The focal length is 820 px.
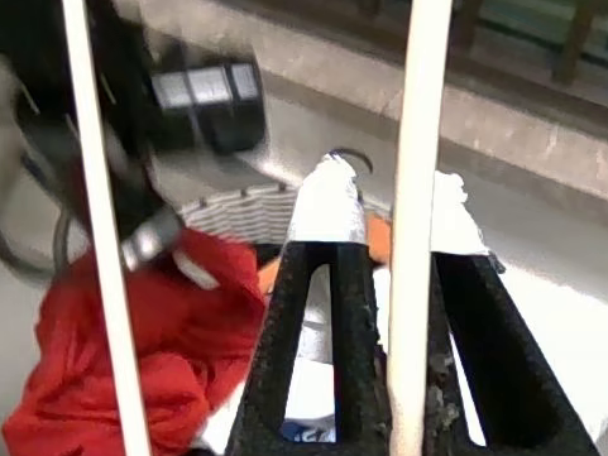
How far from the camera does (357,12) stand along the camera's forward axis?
3.338ft

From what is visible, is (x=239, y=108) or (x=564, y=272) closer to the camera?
(x=239, y=108)

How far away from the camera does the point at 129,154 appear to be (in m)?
0.441

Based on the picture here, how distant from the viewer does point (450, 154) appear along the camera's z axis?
0.977 m

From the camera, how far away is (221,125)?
1.410ft

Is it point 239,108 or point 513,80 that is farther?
point 513,80

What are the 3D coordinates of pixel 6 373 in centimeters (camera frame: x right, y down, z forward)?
(-40.3, 19.8, 110.5)

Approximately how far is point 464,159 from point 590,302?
36.4cm

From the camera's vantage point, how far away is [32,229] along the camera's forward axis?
129.4 centimetres

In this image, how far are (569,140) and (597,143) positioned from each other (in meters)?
0.032

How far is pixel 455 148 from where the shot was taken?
3.153 feet

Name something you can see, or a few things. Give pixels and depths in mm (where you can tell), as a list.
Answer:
- white hanger [424, 80]
- laundry basket [235, 211]: 827 mm

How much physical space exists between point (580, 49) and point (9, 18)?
702 millimetres

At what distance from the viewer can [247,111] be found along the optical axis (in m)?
0.432

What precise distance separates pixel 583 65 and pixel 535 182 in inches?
5.98

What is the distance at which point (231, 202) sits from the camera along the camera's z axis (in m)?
0.821

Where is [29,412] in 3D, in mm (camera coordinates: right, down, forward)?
(-213, 143, 632)
